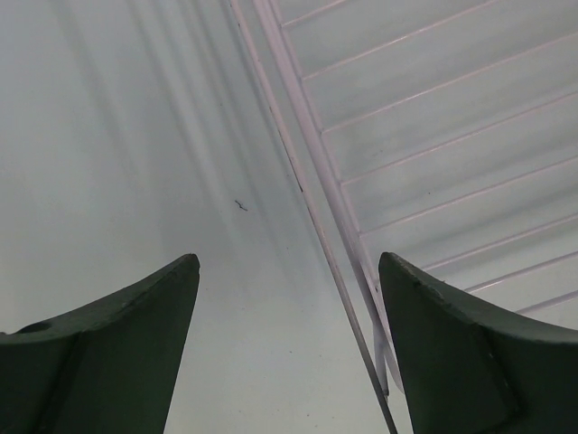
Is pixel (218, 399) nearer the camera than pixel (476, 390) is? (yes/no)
No
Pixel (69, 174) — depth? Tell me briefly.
8.7 inches.
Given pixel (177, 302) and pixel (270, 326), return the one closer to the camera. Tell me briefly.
pixel (177, 302)
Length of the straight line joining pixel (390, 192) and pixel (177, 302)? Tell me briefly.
Straight line: 5.6 inches.
